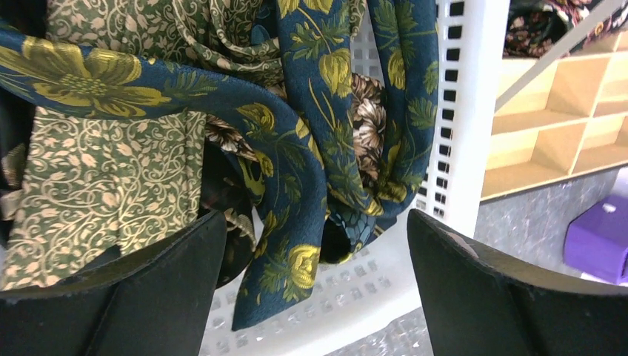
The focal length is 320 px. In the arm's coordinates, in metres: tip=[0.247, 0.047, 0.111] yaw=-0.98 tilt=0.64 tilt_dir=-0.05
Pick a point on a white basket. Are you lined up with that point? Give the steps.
White basket: pixel (365, 293)
Going straight down, the gripper lands at: (301, 204)
Gap right in the picture ≈ 0.039 m
Gap up in the picture ≈ -0.068 m
Picture right, in the arm's axes = (cos(yaw), sin(yaw)) = (cos(-0.98), sin(-0.98)) = (0.557, -0.830)
Picture up, in the arm's axes = (-sin(yaw), cos(yaw)) = (0.830, 0.557)
Move = gap right · picture right + gap up · picture up = 0.039 · (0.557, -0.830) + (-0.068) · (0.830, 0.557) = (-0.035, -0.070) m
Target = tip + move = (0.247, 0.047) + (-0.035, -0.070) = (0.212, -0.023) m
Length of the move = √((-0.035)² + (-0.070)²) = 0.078 m
Lined up (within 0.02 m)? 0.078 ≥ 0.02, so no
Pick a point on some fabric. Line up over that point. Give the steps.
Fabric: pixel (541, 18)
Going straight down, the gripper lands at: (301, 204)
Gap right in the picture ≈ 0.177 m
Gap up in the picture ≈ 0.090 m
Picture right, in the arm's axes = (cos(yaw), sin(yaw)) = (cos(-0.98), sin(-0.98)) = (0.557, -0.830)
Picture up, in the arm's axes = (-sin(yaw), cos(yaw)) = (0.830, 0.557)
Move = gap right · picture right + gap up · picture up = 0.177 · (0.557, -0.830) + 0.090 · (0.830, 0.557) = (0.173, -0.097) m
Target = tip + move = (0.247, 0.047) + (0.173, -0.097) = (0.420, -0.050) m
Length of the move = √(0.173² + (-0.097)²) = 0.198 m
Lined up to begin with (within 0.02 m)? 0.198 ≥ 0.02, so no
